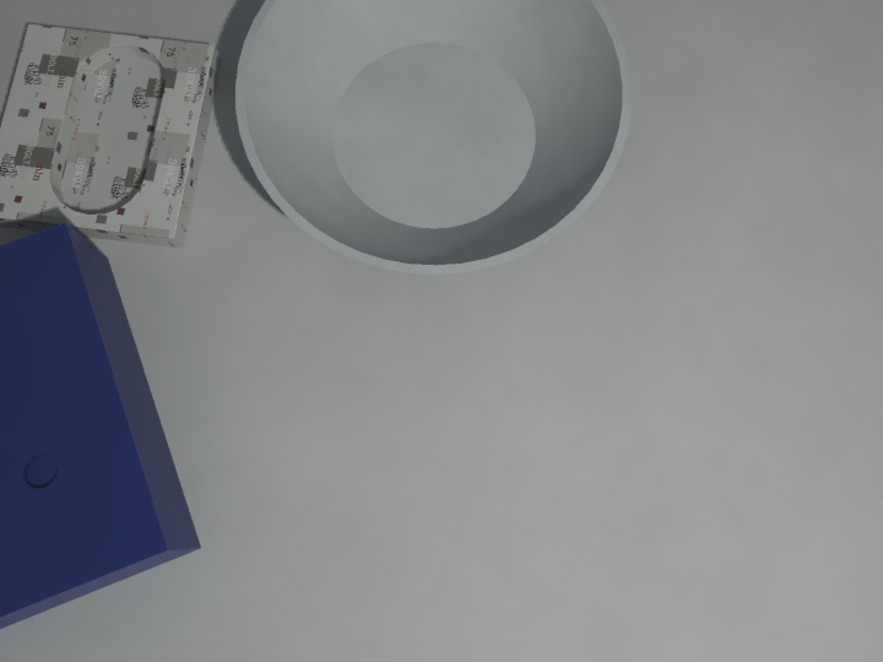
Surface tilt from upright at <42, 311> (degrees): 90°
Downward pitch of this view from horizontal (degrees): 76°
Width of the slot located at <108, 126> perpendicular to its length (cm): 5.3 cm
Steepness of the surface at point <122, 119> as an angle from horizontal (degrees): 0°
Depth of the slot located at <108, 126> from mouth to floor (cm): 1.4 cm
